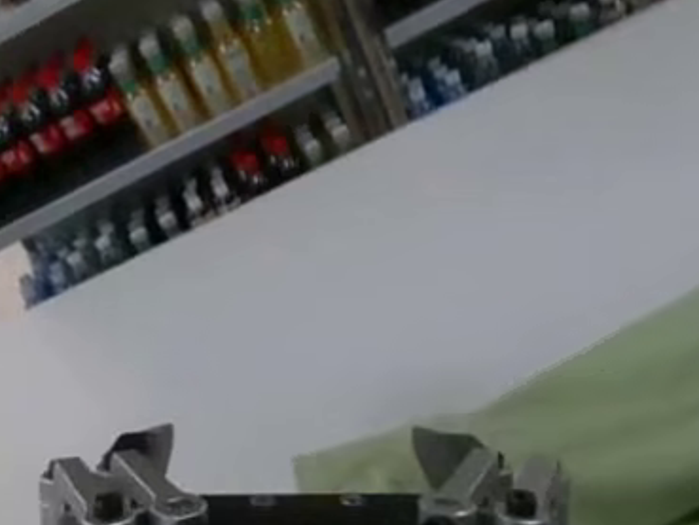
- depth separation the green cloth seen at (673, 402) to the spot at (48, 192): 967 mm
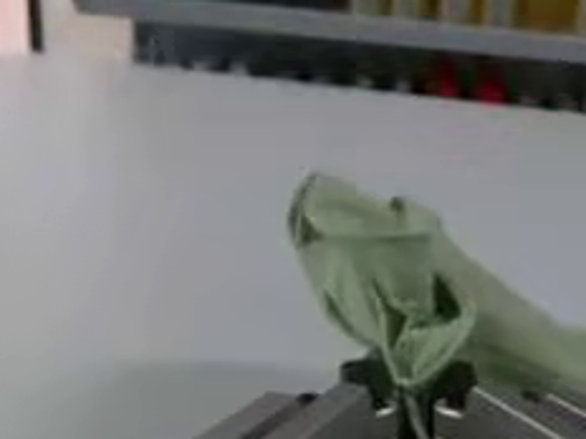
- depth separation the spot at (170, 97) to the spot at (425, 29): 662 mm
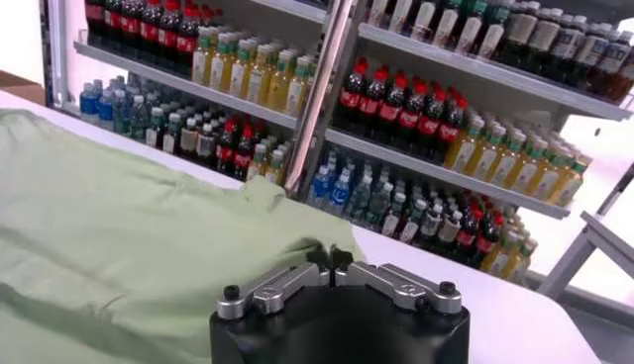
- depth separation the spot at (460, 65) to the spot at (21, 45): 924 mm
